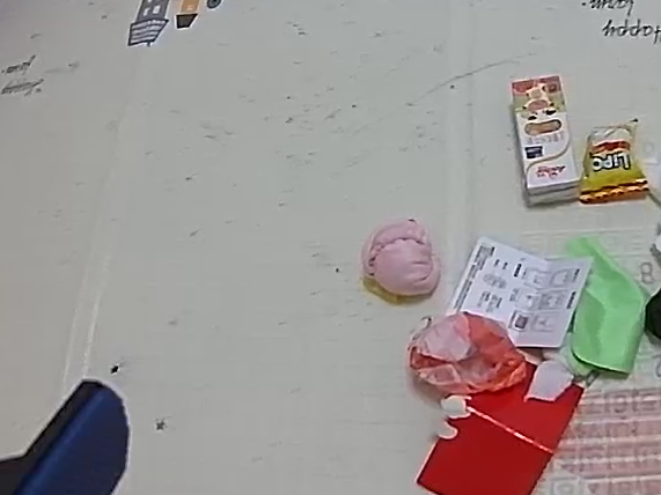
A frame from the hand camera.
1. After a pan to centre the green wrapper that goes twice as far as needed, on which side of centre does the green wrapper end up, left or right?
left
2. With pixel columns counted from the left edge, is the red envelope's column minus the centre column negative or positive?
positive
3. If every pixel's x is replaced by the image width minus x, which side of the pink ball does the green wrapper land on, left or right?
left
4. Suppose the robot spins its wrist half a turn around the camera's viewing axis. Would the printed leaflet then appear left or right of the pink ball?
left
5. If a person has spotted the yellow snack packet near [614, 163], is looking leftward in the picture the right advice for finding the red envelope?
yes
